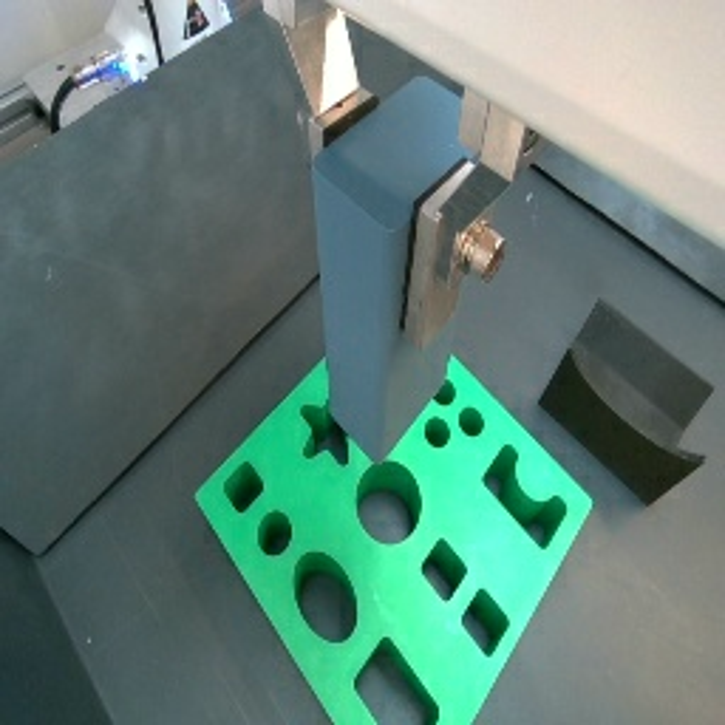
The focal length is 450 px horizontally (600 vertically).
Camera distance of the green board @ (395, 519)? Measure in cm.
39.5 cm.

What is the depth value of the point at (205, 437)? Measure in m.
0.426 m.

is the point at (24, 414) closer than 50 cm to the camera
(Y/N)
Y.

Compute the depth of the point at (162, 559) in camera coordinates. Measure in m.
0.379 m.

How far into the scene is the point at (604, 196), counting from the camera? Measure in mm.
568 mm.

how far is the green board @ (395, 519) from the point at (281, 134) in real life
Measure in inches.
12.0 in.

